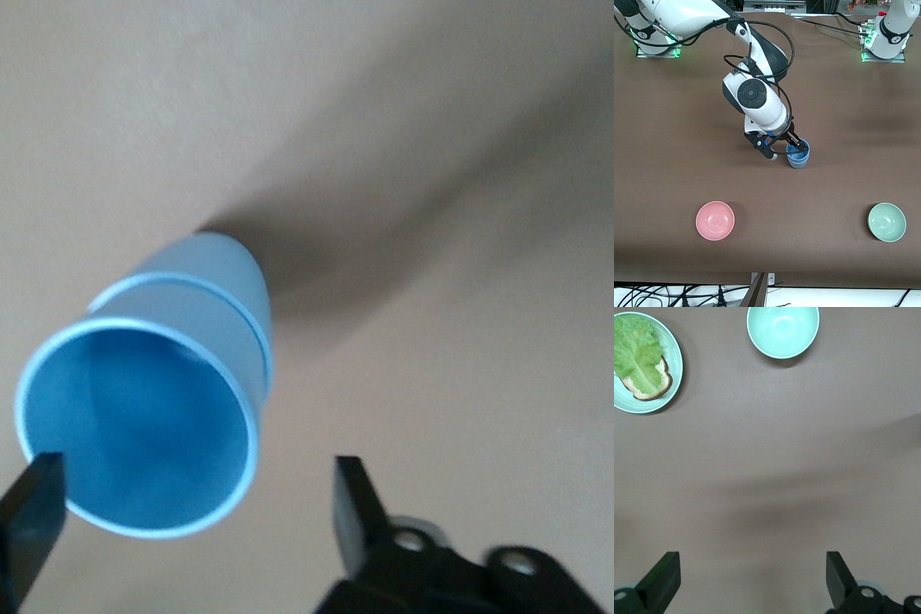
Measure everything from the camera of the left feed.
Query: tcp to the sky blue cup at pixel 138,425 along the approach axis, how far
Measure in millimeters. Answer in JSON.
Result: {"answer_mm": 47}
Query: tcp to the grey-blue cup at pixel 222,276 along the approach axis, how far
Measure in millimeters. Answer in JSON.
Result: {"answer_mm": 53}
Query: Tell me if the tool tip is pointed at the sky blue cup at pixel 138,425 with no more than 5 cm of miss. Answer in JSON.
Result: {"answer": true}
